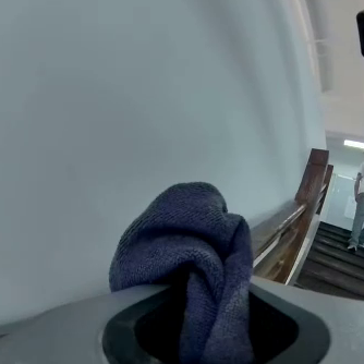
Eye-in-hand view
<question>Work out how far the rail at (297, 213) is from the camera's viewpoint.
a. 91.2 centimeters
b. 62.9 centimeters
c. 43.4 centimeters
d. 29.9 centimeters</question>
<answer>b. 62.9 centimeters</answer>
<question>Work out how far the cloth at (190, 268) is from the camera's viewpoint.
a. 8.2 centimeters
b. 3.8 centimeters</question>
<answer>a. 8.2 centimeters</answer>
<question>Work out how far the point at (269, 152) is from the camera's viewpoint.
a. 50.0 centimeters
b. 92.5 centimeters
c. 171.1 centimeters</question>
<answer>a. 50.0 centimeters</answer>
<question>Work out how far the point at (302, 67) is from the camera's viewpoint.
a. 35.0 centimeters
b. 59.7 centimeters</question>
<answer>b. 59.7 centimeters</answer>
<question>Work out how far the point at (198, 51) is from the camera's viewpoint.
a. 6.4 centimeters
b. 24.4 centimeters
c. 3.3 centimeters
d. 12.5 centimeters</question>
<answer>b. 24.4 centimeters</answer>
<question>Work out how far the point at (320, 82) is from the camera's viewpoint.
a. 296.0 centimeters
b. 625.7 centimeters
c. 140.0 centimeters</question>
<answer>a. 296.0 centimeters</answer>
